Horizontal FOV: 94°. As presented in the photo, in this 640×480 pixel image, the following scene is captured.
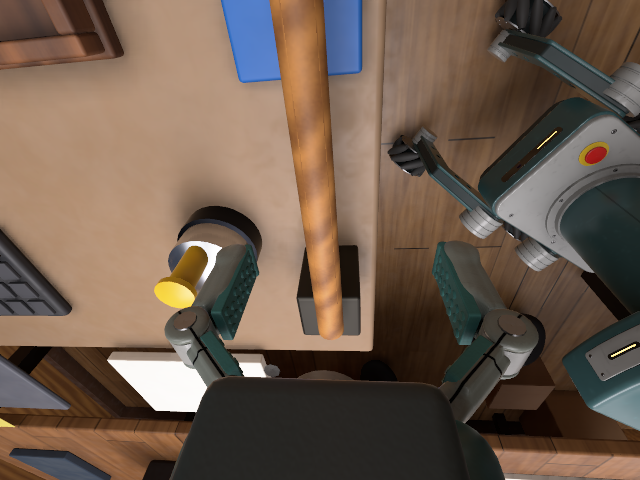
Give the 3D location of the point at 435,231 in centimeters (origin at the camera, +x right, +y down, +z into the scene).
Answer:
(48.6, -3.6, 126.4)

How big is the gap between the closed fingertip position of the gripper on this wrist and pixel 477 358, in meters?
0.06

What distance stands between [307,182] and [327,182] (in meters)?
0.01

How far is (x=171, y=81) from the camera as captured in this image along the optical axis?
283 mm

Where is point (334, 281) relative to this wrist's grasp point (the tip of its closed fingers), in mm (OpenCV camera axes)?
(4, 31, 149)

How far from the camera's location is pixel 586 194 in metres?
0.59

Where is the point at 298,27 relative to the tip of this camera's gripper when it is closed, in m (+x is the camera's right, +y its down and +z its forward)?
(-0.020, -0.114, 0.032)

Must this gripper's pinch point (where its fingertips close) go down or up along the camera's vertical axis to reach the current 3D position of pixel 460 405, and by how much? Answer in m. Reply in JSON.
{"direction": "down", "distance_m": 0.032}

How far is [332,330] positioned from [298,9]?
26.4 cm

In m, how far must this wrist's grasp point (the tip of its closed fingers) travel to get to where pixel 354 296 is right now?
0.21

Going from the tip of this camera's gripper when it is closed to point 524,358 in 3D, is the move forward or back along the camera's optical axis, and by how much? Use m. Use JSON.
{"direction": "back", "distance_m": 0.041}

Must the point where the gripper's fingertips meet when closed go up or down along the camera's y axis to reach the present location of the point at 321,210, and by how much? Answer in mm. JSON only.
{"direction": "up", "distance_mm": 28}

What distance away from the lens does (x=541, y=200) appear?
2.097 feet

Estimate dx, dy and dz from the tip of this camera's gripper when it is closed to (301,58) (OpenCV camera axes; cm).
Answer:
(-1.9, -10.3, 4.1)

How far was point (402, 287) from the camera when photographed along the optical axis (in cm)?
148.7

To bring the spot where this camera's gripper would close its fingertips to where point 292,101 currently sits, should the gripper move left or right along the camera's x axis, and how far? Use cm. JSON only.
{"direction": "left", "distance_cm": 2.5}

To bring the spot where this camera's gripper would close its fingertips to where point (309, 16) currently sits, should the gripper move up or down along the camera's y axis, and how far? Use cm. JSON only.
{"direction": "up", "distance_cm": 11.8}

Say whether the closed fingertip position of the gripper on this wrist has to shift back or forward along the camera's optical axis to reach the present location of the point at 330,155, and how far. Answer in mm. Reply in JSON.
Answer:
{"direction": "forward", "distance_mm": 81}

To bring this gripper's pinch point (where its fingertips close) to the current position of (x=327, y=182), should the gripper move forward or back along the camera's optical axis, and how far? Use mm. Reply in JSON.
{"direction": "forward", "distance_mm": 89}
